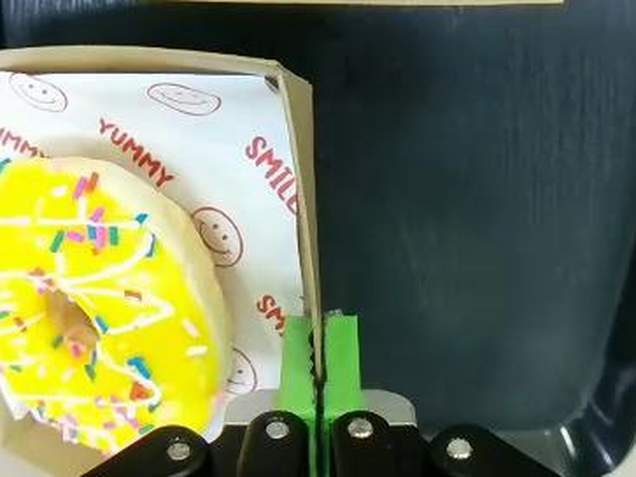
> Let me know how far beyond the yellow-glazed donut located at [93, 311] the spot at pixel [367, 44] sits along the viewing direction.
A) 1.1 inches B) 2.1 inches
B
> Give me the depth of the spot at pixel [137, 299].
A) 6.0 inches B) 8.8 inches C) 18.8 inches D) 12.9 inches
A
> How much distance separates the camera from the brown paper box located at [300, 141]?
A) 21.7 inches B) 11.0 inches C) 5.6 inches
C
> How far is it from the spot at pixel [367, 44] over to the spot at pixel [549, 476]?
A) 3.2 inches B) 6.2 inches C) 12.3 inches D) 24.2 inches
B
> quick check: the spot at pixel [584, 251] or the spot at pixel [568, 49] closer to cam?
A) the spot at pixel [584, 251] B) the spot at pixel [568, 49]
B
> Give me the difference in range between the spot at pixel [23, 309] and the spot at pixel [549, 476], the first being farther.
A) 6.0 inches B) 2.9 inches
B
